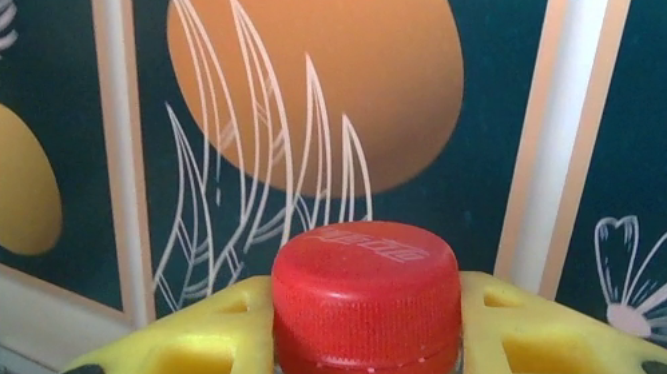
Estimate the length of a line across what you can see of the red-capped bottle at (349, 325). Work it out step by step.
True size ≈ 2.8 cm
Edge pixels: (274, 325), (460, 325)
Size in pixels = 460 - 274 = 186 px
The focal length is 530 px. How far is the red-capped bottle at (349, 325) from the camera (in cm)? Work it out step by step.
Depth = focal length × true size / size in pixels = 530 × 2.8 / 186 = 8.0 cm
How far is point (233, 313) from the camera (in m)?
0.078
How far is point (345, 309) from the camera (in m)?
0.074
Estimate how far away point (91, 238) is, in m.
0.525
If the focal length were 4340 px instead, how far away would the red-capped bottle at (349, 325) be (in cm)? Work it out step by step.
Depth = focal length × true size / size in pixels = 4340 × 2.8 / 186 = 65.3 cm
